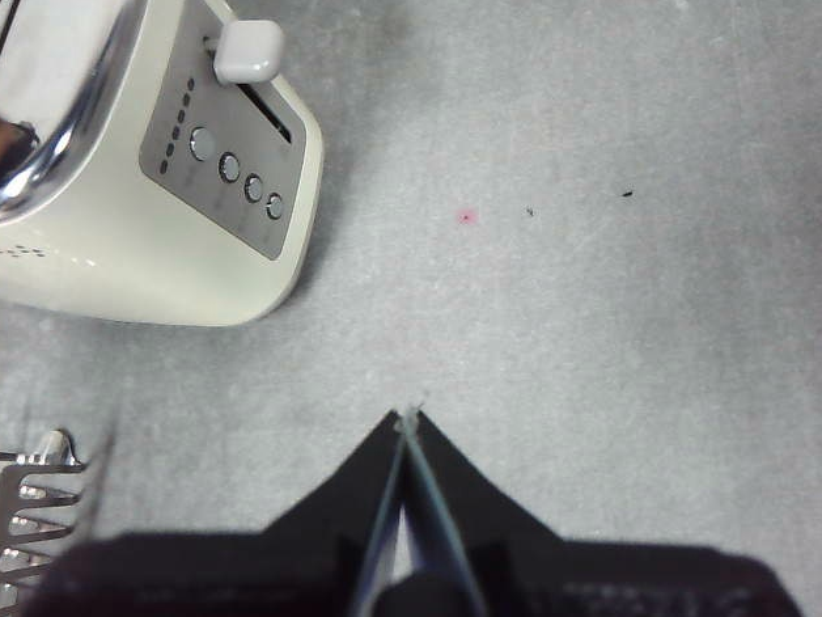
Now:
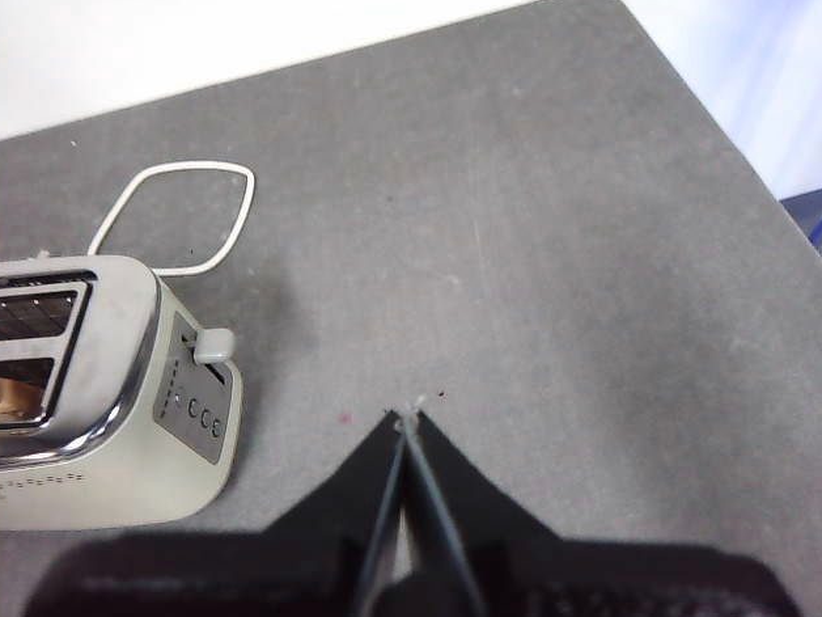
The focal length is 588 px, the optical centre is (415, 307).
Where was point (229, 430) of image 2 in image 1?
[299, 213]
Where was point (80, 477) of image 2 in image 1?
[39, 253]
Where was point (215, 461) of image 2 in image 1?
[273, 255]
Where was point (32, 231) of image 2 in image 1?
out of view
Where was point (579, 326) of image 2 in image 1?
out of view
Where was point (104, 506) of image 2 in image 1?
[110, 297]
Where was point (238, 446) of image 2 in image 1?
[316, 237]
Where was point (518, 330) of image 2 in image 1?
[786, 97]
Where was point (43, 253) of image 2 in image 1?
out of view
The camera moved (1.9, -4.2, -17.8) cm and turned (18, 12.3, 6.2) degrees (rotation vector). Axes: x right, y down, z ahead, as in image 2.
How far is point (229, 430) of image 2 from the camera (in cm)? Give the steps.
Match in image 1: (299, 213)
Lens distortion: small
Corrected for the turn = (299, 213) rotated by (-18, -12.3, -6.2) degrees = (158, 421)
Shift in x = 158 - 229 = -71 px
Pixels from centre = 158 - 415 = -257 px
Depth = (focal length × move right - pixels from centre × move ahead) / shift = (588 × 1.9 - (-257) × (-17.8)) / (-71) = (1117.2 - 4574.6) / (-71) = -3457.4 / (-71) = 48.7 cm
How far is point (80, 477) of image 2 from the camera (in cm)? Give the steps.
Match in image 1: (39, 253)
Lens distortion: small
Corrected for the turn = (39, 253) rotated by (-18, -12.3, -6.2) degrees = (-184, 508)
Shift in x = -184 - 80 = -264 px
Pixels from centre = -184 - 415 = -599 px
Depth = (focal length × move right - pixels from centre × move ahead) / shift = (588 × 1.9 - (-599) × (-17.8)) / (-264) = (1117.2 - 10662.2) / (-264) = -9545 / (-264) = 36.2 cm
